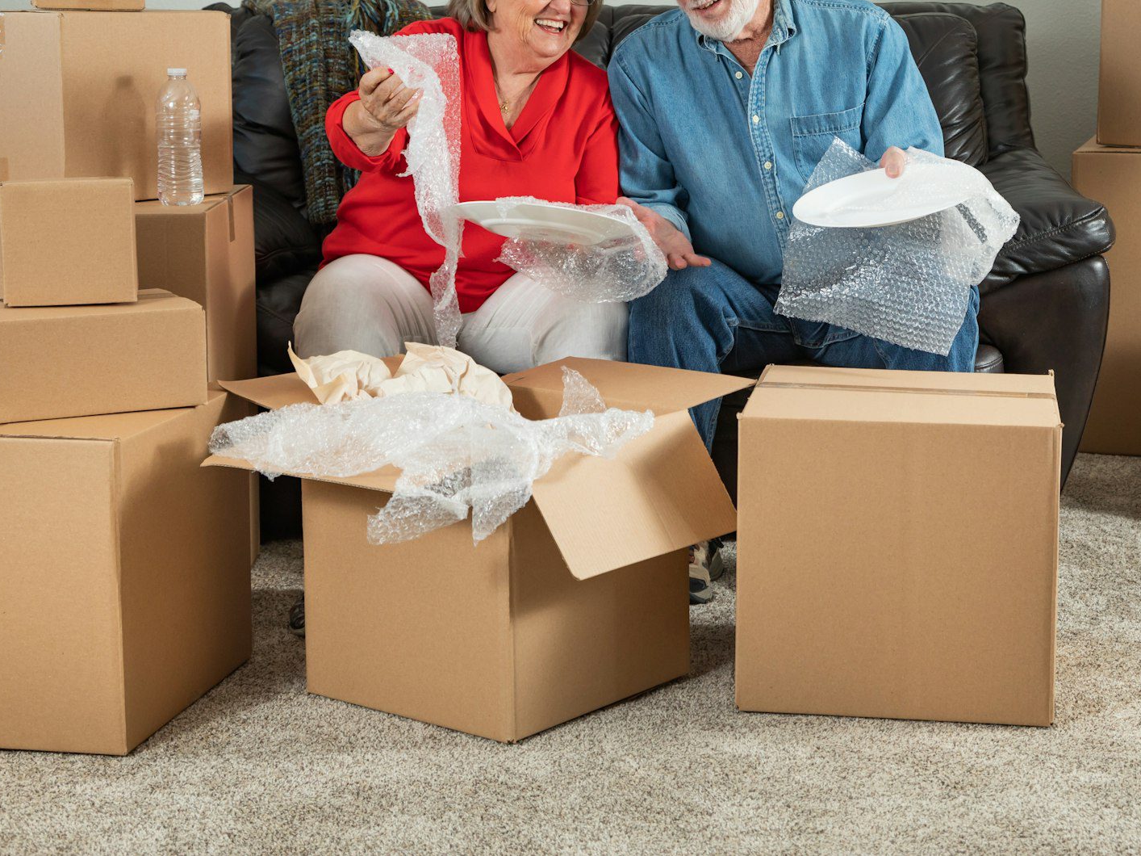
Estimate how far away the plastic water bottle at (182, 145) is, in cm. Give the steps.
Endpoints: (178, 67), (180, 205)
Actual size ≈ 20.2 cm
Apparent size = √((180 − 178)² + (205 − 67)²) = 138 px
Focal length ≈ 1370 px
Depth = focal length × actual size ÷ apparent size = 1370 × 20.2 ÷ 138 = 200.5 cm
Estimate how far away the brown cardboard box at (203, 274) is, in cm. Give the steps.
Endpoints: (207, 196), (213, 382)
Actual size ≈ 26.9 cm
Apparent size = √((213 − 207)² + (382 − 196)²) = 186 px
Depth = focal length × actual size ÷ apparent size = 1370 × 26.9 ÷ 186 = 198.1 cm
